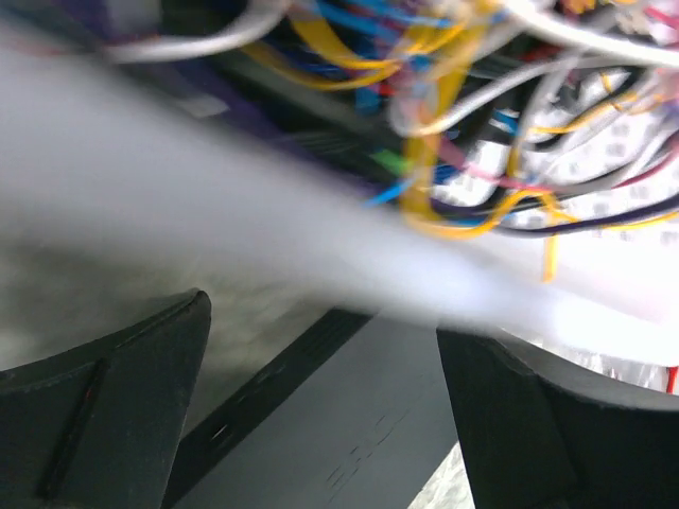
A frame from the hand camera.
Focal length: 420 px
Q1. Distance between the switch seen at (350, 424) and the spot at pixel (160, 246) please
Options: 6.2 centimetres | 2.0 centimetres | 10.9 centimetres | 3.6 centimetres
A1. 10.9 centimetres

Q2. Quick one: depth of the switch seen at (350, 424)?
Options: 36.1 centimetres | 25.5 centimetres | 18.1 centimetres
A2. 18.1 centimetres

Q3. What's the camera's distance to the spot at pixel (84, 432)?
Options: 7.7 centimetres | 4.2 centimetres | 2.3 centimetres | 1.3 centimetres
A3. 7.7 centimetres

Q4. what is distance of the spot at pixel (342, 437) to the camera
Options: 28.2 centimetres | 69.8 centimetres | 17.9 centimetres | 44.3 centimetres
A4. 17.9 centimetres

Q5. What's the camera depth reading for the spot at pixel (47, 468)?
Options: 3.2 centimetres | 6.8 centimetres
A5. 6.8 centimetres

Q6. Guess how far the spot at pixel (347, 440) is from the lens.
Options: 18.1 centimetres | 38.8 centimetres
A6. 18.1 centimetres

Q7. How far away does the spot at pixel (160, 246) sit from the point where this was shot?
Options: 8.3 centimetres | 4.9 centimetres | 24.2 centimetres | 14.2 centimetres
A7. 14.2 centimetres

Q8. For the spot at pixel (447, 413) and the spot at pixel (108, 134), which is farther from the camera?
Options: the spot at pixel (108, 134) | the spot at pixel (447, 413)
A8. the spot at pixel (447, 413)

